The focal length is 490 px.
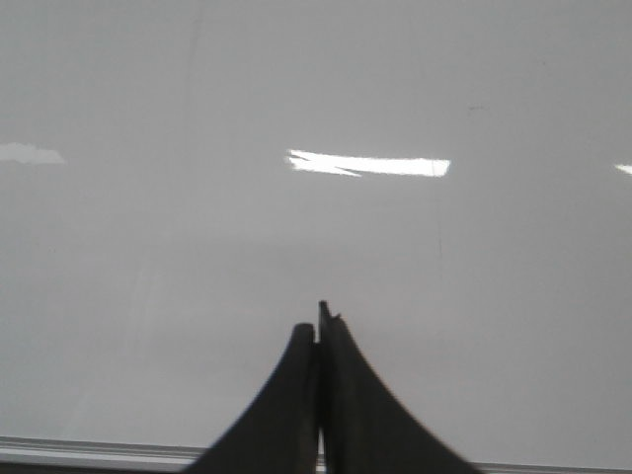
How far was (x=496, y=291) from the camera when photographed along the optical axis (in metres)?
0.310

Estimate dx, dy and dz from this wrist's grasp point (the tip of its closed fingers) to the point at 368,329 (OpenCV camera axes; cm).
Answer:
(3.3, 3.4, 19.3)

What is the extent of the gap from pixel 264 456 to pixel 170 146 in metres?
0.299

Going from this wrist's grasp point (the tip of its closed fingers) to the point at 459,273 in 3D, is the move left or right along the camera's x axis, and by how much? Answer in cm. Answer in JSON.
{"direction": "right", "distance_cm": 9.1}

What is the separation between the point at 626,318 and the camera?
30.7cm

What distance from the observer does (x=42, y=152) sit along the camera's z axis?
342 mm

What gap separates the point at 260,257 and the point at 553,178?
0.200 meters

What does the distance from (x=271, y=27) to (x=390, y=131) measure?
109 mm

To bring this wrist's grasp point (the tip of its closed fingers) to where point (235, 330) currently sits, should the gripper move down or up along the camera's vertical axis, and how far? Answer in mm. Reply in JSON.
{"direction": "down", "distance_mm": 36}

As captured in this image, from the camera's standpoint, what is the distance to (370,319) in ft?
1.019

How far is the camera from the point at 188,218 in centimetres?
33.2

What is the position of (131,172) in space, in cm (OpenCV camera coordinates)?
(-12.5, -3.7, 33.8)

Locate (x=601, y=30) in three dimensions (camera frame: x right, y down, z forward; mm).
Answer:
(196, -133, 333)

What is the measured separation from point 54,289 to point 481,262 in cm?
28.0

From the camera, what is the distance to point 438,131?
12.86 inches

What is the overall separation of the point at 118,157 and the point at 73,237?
6.2cm

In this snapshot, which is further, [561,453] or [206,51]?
[206,51]

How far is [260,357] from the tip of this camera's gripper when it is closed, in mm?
204

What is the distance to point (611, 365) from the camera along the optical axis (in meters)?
0.301

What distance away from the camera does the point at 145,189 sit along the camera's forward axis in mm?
337

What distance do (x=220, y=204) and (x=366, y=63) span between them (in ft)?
0.454

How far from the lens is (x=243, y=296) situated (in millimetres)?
320

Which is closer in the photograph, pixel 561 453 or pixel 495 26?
pixel 561 453

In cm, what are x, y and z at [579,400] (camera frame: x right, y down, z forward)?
(16.1, 10.6, 29.7)

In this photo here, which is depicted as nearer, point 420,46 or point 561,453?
point 561,453
